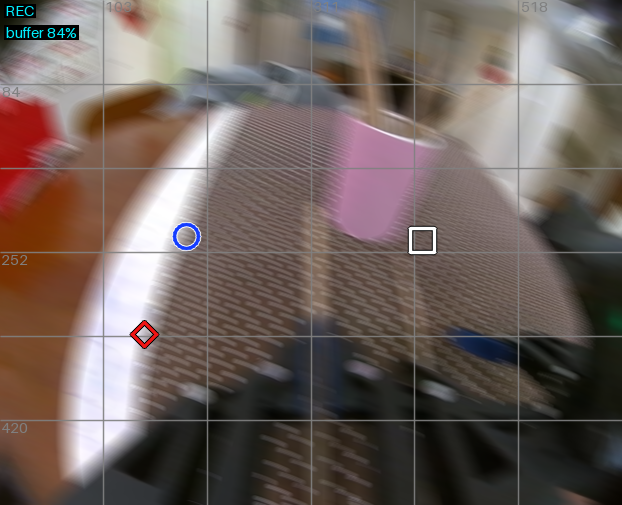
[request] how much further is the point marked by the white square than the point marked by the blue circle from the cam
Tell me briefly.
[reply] 3.3 centimetres, approximately.
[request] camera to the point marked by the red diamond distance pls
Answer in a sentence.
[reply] The depth is 13.7 centimetres.
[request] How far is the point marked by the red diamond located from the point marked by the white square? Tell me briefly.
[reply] Estimated: 26.5 centimetres.
